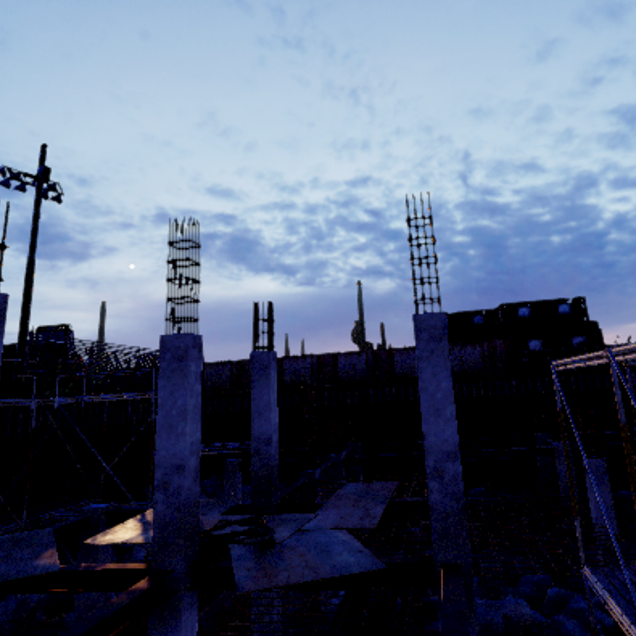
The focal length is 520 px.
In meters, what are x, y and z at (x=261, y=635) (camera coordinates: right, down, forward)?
(-1.30, 7.93, 14.46)

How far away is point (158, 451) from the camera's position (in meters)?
10.4

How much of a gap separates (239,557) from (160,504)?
174 centimetres

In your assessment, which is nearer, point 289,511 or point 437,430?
point 437,430

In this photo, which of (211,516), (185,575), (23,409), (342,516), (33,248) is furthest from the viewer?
(33,248)

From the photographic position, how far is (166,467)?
1028 centimetres

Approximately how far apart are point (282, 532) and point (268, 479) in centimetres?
336

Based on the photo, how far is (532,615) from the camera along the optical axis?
14.9m

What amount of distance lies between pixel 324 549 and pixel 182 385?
407 cm

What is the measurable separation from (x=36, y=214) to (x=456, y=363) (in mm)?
26077

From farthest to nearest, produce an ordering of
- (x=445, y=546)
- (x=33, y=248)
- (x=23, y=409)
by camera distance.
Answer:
(x=33, y=248)
(x=23, y=409)
(x=445, y=546)

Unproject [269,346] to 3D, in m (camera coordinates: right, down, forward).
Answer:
(-1.31, 0.75, 15.48)

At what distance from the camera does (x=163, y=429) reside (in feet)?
34.1

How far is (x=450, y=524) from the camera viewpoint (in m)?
8.97

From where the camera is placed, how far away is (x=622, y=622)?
821 cm

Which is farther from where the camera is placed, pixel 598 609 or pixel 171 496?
pixel 598 609

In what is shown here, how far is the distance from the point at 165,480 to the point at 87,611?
795 cm

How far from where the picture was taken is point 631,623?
7.82 metres

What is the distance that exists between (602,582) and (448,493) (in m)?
3.57

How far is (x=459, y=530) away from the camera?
29.3 feet

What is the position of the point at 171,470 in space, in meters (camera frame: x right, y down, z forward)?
(-2.62, 2.74, 10.26)

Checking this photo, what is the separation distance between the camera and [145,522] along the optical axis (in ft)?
45.1

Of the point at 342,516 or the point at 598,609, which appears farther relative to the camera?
the point at 598,609
